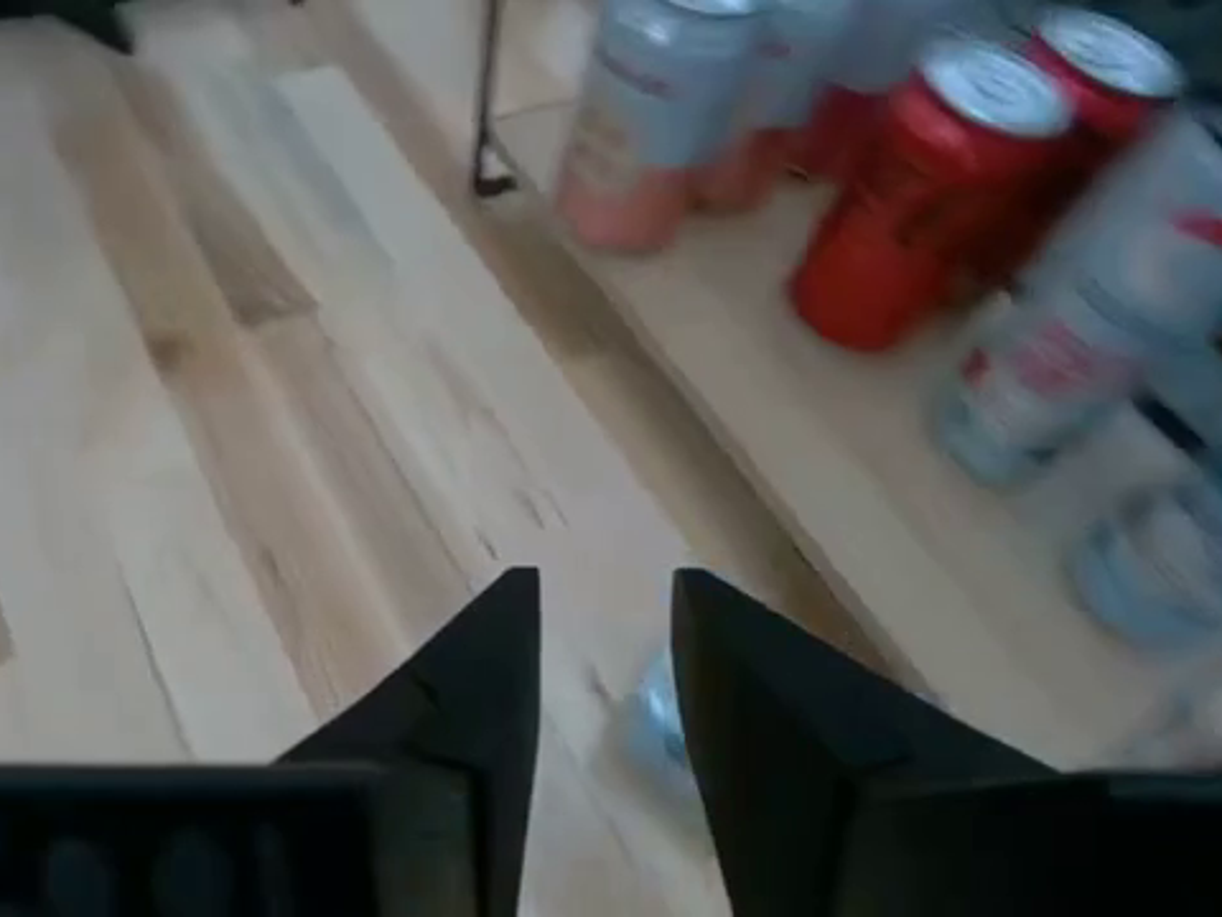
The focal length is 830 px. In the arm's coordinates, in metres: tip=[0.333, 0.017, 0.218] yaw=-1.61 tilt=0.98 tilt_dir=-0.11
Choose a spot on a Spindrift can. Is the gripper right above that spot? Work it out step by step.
Spindrift can: at (1210, 215)
Spot straight below the gripper: (491, 882)
Error right in the picture ≈ 0.197 m
Error up in the picture ≈ 0.157 m
Picture right, in the arm's axes = (cos(yaw), sin(yaw)) = (cos(-1.61), sin(-1.61)) = (-0.039, -0.999)
Picture up, in the arm's axes = (-sin(yaw), cos(yaw)) = (0.999, -0.039)
Move = error right · picture right + error up · picture up = 0.197 · (-0.039, -0.999) + 0.157 · (0.999, -0.039) = (0.149, -0.203) m
New position = tip + move = (0.333, 0.017) + (0.149, -0.203) = (0.482, -0.186) m
Length of the move = √(0.149² + (-0.203)²) = 0.252 m
Lined up (within 0.02 m)? 0.252 ≥ 0.02, so no
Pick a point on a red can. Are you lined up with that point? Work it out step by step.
Red can: at (1113, 67)
Spot straight below the gripper: (491, 882)
Error right in the picture ≈ 0.224 m
Error up in the picture ≈ 0.268 m
Picture right, in the arm's axes = (cos(yaw), sin(yaw)) = (cos(-1.61), sin(-1.61)) = (-0.039, -0.999)
Picture up, in the arm's axes = (-sin(yaw), cos(yaw)) = (0.999, -0.039)
Move = error right · picture right + error up · picture up = 0.224 · (-0.039, -0.999) + 0.268 · (0.999, -0.039) = (0.259, -0.234) m
New position = tip + move = (0.333, 0.017) + (0.259, -0.234) = (0.592, -0.217) m
Length of the move = √(0.259² + (-0.234)²) = 0.349 m
Lined up (within 0.02 m)? 0.349 ≥ 0.02, so no
